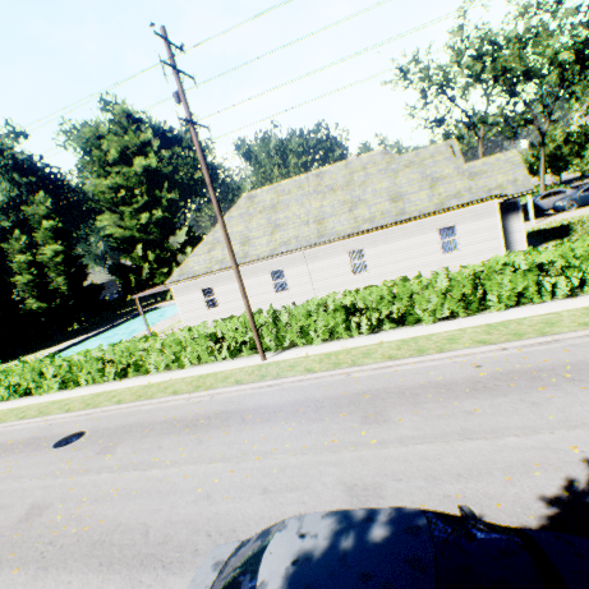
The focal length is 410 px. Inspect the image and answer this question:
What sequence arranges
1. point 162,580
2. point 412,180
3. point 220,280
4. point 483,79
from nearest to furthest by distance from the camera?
point 162,580, point 412,180, point 220,280, point 483,79

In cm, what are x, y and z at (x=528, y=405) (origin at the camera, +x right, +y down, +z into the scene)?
(481, 232, 841)

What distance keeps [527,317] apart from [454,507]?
878cm

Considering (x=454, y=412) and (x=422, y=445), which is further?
(x=454, y=412)

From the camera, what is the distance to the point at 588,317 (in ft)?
38.7

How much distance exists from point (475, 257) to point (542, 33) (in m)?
24.6

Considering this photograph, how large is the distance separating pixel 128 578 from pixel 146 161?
52.4 m

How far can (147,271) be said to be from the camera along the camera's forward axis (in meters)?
54.7

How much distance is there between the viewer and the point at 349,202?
25.6m

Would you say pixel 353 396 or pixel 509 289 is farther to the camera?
pixel 509 289

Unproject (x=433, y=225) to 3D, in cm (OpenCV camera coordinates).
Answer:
(759, -367, 2308)

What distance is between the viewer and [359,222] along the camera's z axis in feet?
79.5

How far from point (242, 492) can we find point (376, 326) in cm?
1025

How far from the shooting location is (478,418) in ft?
27.6

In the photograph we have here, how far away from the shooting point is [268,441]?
9.72 metres

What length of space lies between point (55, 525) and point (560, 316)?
570 inches

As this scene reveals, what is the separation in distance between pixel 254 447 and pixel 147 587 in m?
3.88

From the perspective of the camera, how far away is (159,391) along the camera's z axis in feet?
51.4

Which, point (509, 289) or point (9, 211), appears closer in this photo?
point (509, 289)

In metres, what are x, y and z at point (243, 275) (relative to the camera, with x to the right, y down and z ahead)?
(-3.30, -1.14, 26.36)

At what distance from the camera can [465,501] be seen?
624 centimetres

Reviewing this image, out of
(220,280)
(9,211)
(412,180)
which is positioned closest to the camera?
(412,180)

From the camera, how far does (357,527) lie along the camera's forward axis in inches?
162
